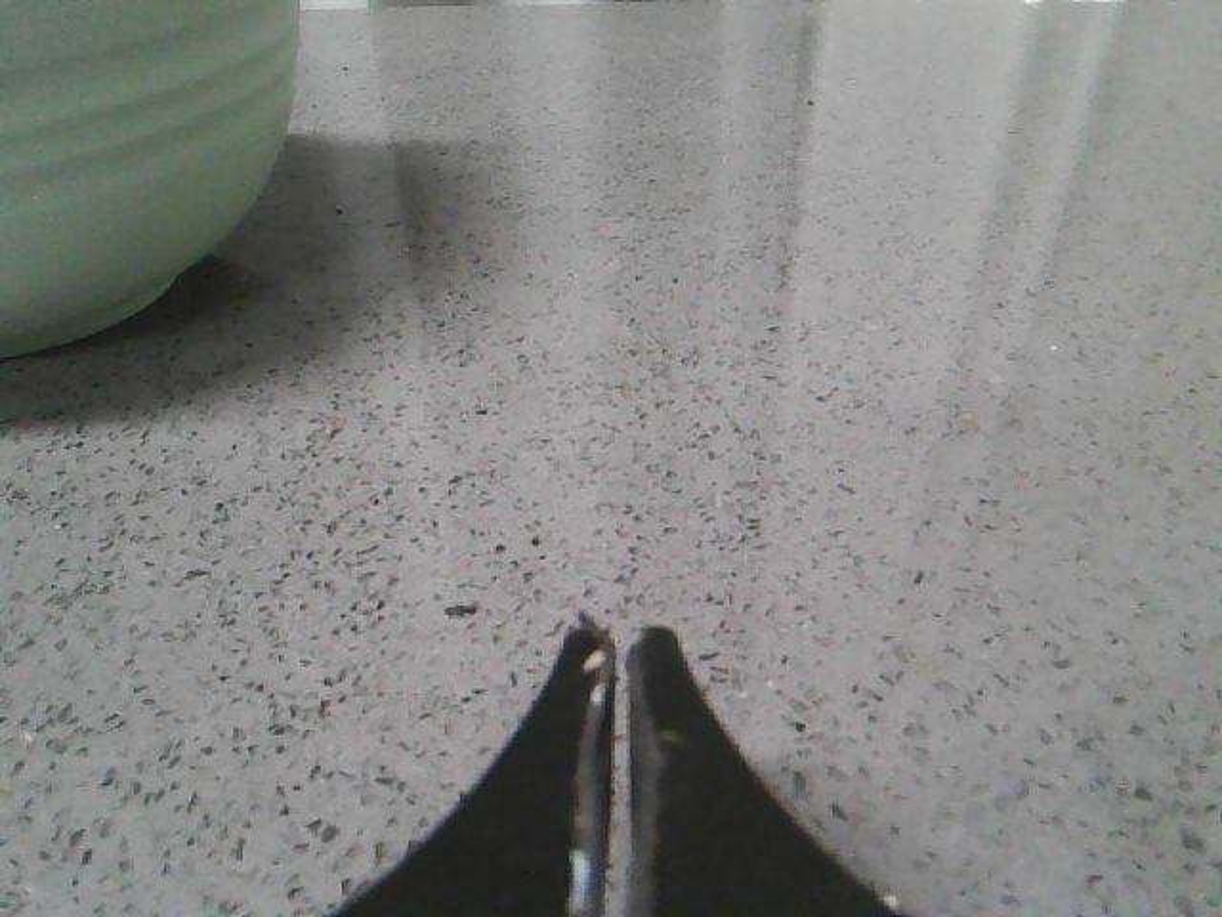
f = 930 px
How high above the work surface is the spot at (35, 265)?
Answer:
about 4.1 centimetres
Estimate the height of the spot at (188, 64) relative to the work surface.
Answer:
about 7.6 centimetres
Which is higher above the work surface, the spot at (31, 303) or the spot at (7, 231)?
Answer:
the spot at (7, 231)
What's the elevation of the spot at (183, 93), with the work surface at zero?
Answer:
about 7.1 centimetres
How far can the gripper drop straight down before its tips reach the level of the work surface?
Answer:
about 3.7 centimetres
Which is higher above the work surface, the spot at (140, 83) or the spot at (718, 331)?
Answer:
the spot at (140, 83)
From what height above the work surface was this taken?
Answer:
about 13.3 centimetres
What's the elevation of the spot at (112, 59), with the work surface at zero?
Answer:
about 8.1 centimetres
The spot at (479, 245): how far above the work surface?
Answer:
about 0.0 centimetres
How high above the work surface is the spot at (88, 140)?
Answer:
about 6.6 centimetres
